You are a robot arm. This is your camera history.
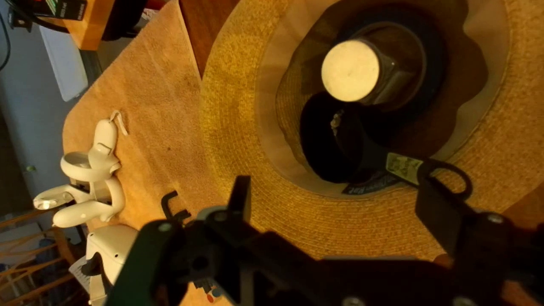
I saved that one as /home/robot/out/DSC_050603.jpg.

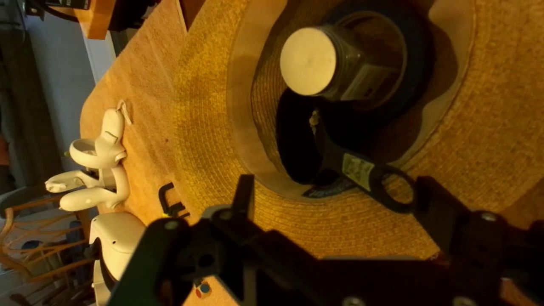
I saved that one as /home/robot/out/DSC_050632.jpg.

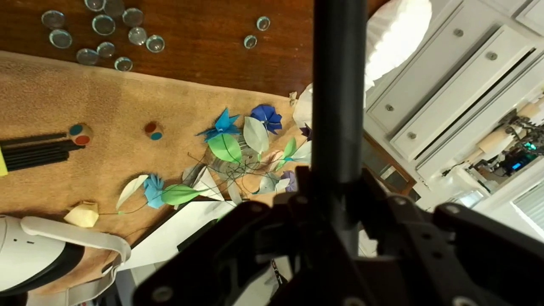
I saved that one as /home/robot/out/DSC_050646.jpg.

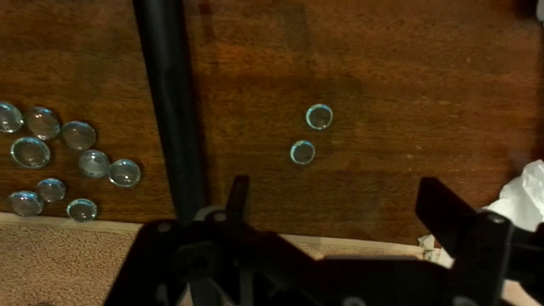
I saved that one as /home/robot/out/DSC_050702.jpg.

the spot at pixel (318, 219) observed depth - 11 inches
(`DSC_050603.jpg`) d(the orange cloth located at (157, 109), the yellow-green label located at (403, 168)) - 18 inches
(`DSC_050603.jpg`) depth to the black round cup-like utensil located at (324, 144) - 13 inches
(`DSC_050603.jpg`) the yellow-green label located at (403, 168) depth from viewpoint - 8 inches
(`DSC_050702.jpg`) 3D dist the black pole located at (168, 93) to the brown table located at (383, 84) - 6 inches
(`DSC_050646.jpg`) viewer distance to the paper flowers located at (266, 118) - 21 inches
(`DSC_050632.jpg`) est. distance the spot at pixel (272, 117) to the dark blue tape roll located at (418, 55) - 5 inches
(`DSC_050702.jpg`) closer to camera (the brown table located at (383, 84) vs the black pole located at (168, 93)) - The black pole
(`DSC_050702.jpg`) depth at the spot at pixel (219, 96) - 8 inches
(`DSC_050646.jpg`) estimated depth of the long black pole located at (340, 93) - 5 inches
